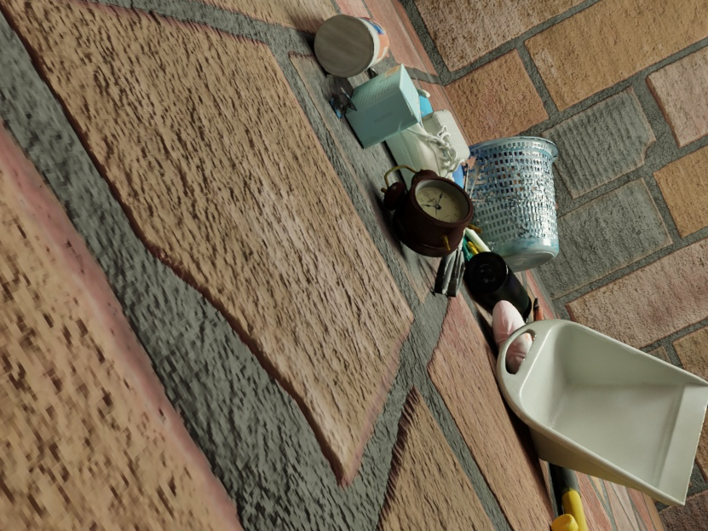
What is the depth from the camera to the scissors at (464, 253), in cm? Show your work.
Edge pixels: (467, 162), (441, 294)
True size across the line of sight ≈ 16.5 cm
Size in pixels = √((467 - 441)² + (294 - 162)²) = 135 px
Focal length ≈ 780 px
Depth = focal length · true size / size in pixels = 780 · 16.5 / 135 = 95.3 cm
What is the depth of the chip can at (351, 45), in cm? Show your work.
Edge pixels: (313, 45), (388, 45)
True size across the line of sight ≈ 9.7 cm
Size in pixels = 388 - 313 = 75 px
Depth = focal length · true size / size in pixels = 780 · 9.7 / 75 = 100.9 cm
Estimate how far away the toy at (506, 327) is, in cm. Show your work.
Edge pixels: (497, 302), (522, 361)
True size across the line of sight ≈ 9.8 cm
Size in pixels = √((522 - 497)² + (361 - 302)²) = 64 px
Depth = focal length · true size / size in pixels = 780 · 9.8 / 64 = 119.4 cm
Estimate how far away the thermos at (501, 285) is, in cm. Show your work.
Edge pixels: (473, 255), (524, 321)
True size across the line of sight ≈ 13.8 cm
Size in pixels = √((524 - 473)² + (321 - 255)²) = 83 px
Depth = focal length · true size / size in pixels = 780 · 13.8 / 83 = 129.7 cm
